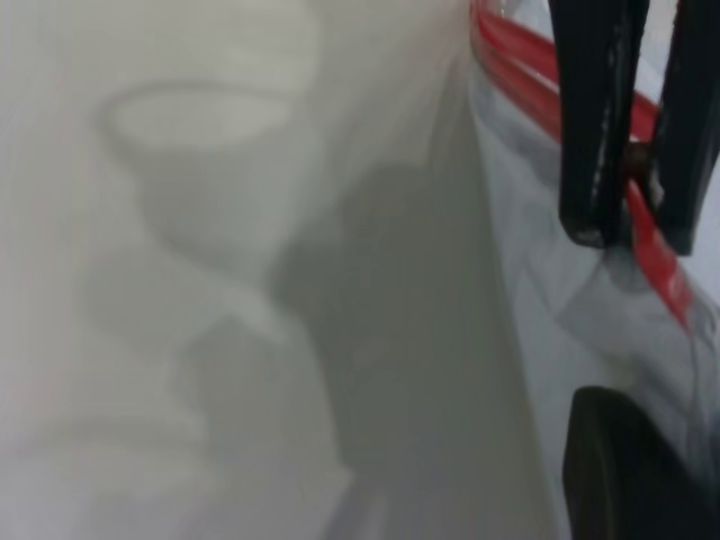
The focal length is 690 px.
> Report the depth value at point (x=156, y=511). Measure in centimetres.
18.5
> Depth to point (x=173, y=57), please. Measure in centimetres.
27.8
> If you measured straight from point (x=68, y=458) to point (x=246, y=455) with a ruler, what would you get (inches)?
1.9
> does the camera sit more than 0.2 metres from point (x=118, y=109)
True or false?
True
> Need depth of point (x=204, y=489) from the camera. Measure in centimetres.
19.1
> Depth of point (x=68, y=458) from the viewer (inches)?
7.3
